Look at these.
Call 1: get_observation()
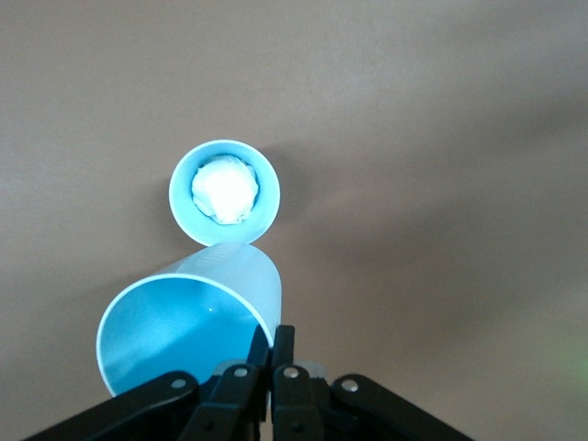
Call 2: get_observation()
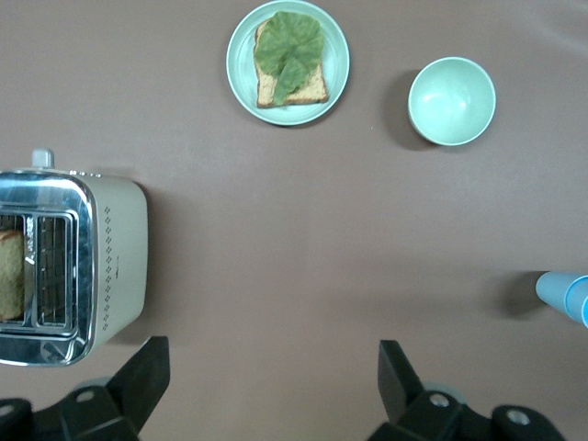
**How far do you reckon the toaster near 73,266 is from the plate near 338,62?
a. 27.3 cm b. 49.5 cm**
b

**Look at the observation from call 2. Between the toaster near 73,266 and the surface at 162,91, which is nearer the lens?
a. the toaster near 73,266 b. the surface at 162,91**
a

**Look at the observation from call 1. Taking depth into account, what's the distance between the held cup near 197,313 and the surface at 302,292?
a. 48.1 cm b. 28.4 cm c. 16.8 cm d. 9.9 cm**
c

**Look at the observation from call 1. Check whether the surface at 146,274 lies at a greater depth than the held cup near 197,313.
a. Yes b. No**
a

